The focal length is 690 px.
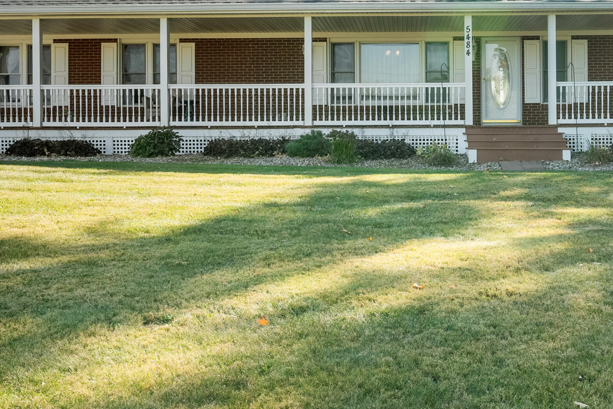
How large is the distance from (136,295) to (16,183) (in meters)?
6.04

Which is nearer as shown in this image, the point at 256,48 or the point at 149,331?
the point at 149,331

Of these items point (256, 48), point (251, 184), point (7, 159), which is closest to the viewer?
point (251, 184)

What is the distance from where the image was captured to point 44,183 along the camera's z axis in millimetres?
10212

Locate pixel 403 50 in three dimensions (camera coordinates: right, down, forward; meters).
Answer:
(2.73, -4.35, 18.89)

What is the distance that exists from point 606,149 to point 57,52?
15515 millimetres

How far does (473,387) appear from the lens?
3204 millimetres

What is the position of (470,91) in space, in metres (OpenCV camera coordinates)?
(3.83, -2.64, 15.60)

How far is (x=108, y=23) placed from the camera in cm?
1835

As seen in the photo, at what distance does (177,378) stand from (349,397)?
2.82 feet

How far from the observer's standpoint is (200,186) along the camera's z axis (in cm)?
1025

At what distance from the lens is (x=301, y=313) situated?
14.3 feet

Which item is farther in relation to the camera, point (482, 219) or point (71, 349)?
point (482, 219)

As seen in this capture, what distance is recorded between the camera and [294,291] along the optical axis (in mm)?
4780

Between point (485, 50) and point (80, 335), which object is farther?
point (485, 50)

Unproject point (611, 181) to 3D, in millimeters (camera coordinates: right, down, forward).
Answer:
(4590, -330, 9874)

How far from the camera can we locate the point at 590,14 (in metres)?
15.4

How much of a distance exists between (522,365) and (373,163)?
10836mm

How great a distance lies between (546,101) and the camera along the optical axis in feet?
59.3

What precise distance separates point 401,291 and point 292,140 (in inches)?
427

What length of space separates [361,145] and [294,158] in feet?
4.82

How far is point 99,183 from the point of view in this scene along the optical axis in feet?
34.2

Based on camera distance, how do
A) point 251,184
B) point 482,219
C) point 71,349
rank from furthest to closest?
point 251,184 → point 482,219 → point 71,349
